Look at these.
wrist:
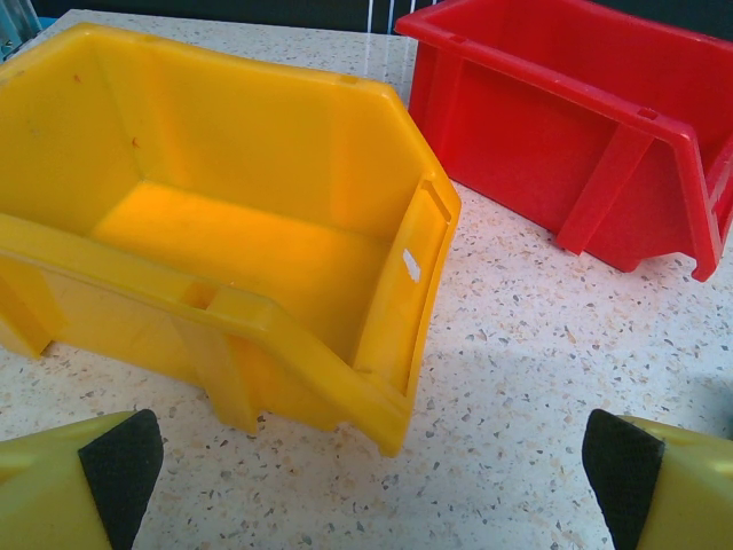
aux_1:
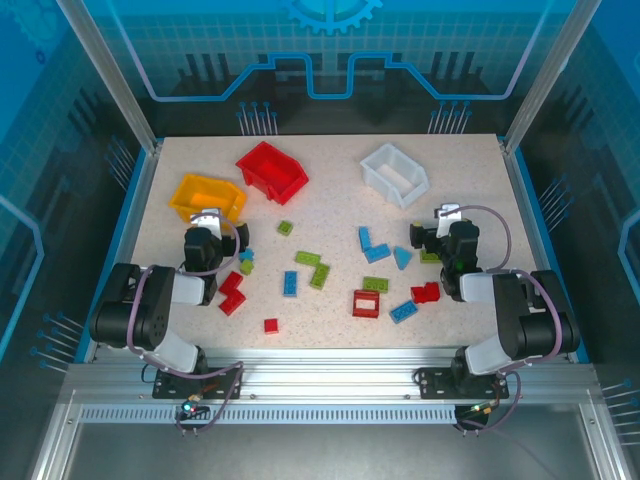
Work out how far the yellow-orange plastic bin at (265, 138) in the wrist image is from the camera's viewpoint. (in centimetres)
around 19.8 cm
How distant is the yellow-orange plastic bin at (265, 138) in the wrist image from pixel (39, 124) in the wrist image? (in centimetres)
around 8.8 cm
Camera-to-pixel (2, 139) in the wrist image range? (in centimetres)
around 16.4 cm
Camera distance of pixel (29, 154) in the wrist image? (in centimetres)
around 17.4 cm
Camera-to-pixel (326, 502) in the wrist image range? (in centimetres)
around 14.7 cm
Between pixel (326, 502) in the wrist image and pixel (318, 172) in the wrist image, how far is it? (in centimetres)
around 13.5 cm
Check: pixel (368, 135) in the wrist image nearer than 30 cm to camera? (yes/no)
yes
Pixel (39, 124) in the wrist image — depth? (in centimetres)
around 17.5 cm
